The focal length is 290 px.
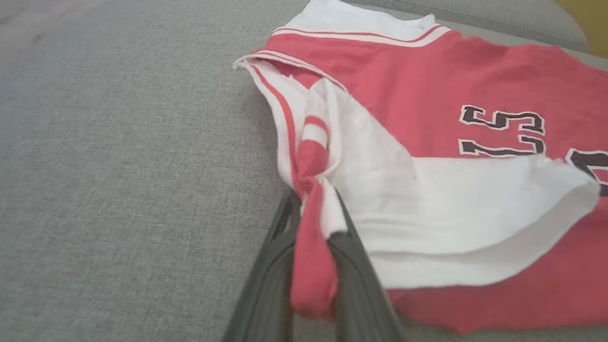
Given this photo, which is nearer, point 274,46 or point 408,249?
point 408,249

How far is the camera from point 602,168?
0.599ft

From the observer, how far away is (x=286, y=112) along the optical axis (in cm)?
14.0

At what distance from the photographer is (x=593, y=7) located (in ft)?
1.85

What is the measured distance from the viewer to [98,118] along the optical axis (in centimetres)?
17.3

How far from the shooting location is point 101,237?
0.13 m

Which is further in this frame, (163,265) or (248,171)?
(248,171)

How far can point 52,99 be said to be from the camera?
0.18 m

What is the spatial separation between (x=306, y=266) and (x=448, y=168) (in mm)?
102

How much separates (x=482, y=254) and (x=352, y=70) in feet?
0.48

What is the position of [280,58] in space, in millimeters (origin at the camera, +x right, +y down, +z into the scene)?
(-15, -71, 179)

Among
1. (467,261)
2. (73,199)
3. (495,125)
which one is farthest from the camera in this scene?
(495,125)

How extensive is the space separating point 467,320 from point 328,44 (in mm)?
193

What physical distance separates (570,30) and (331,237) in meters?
0.76

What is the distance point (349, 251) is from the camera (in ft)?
0.24

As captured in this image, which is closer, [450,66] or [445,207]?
[445,207]

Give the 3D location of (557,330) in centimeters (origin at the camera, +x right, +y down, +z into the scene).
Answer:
(11.4, 7.3, 12.9)

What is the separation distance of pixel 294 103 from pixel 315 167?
0.188 ft

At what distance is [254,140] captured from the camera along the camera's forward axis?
17.0 centimetres

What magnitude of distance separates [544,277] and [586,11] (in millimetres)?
792

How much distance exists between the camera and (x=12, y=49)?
83.9 centimetres

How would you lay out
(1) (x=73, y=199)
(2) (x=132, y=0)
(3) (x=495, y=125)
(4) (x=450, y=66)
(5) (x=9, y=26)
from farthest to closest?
(5) (x=9, y=26) → (2) (x=132, y=0) → (4) (x=450, y=66) → (3) (x=495, y=125) → (1) (x=73, y=199)

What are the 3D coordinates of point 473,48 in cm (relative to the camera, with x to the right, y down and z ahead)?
(14.8, -10.7, 24.1)
